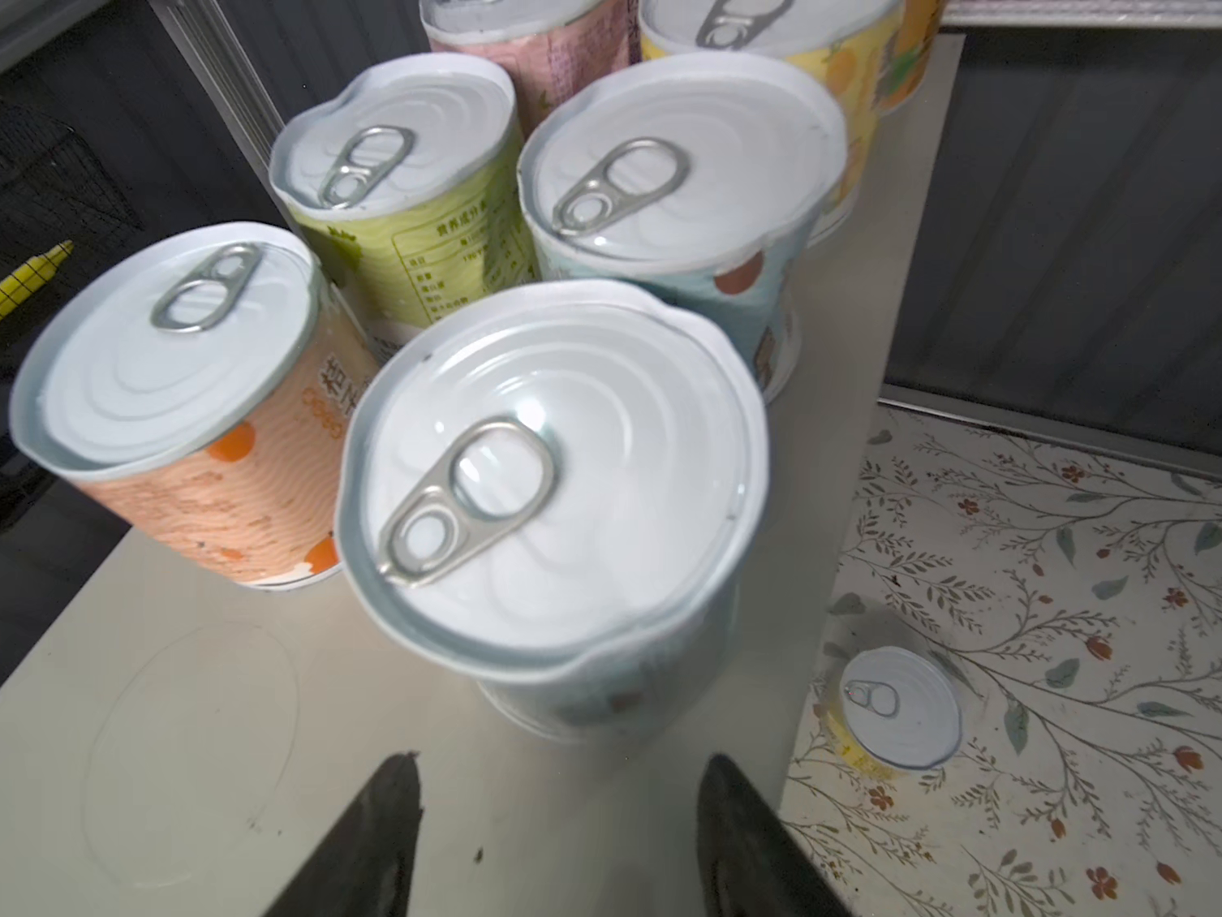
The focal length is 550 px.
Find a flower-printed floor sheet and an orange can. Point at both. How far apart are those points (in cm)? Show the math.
Flower-printed floor sheet: at (1135, 610), depth ≈ 42.1 cm
Orange can: at (194, 376), depth ≈ 12.3 cm
Gap in the image plane ≈ 54.1 cm
Depth gap = 42.1 - 12.3 = 29.8 cm
Straight-line distance = √(gap in the image plane² + depth gap²) = √(54.1² + 29.8²) = 61.8 cm
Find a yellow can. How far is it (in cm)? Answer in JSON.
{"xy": [394, 167], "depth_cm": 15.2}
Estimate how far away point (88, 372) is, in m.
0.130
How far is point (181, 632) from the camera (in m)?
0.162
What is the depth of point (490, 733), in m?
0.131
